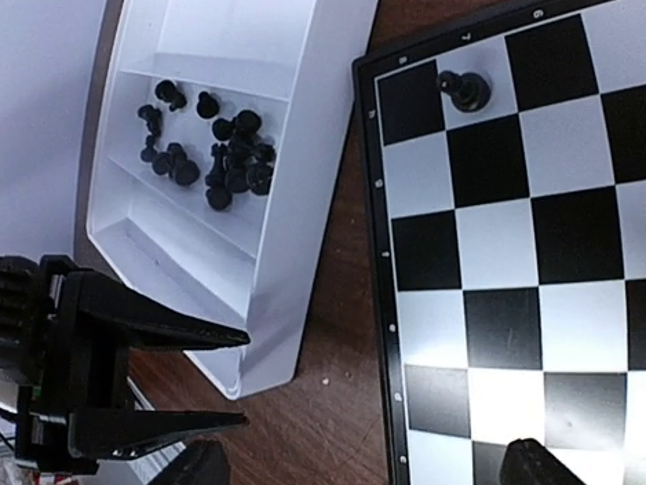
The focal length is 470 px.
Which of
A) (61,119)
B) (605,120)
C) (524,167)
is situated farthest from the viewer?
(61,119)

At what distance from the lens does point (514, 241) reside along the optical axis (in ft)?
0.521

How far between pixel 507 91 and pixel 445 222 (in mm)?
56

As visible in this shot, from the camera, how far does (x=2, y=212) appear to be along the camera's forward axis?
558mm

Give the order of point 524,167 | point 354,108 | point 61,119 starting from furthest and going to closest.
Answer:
point 61,119 → point 354,108 → point 524,167

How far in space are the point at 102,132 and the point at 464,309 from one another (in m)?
0.365

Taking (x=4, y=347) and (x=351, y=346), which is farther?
(x=351, y=346)

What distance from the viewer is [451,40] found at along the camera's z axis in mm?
173

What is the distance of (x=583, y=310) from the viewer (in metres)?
0.141

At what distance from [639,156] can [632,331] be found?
0.058 meters

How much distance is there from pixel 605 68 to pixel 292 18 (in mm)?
188

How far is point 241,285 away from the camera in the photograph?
0.985 feet

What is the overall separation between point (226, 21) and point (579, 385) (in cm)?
31.4

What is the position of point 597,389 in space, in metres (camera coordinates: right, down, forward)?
(0.093, 0.052, 0.137)

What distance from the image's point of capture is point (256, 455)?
308 mm

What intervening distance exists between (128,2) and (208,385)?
339mm

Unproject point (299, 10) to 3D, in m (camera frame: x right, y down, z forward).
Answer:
(-0.016, -0.137, 0.254)

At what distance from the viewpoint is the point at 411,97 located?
0.188 metres

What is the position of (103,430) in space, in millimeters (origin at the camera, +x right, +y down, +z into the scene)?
(-92, 79, 171)

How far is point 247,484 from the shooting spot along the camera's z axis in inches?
12.69

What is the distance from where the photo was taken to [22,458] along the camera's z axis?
15.9 cm

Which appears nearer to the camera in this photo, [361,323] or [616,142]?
[616,142]

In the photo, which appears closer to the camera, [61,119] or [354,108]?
[354,108]
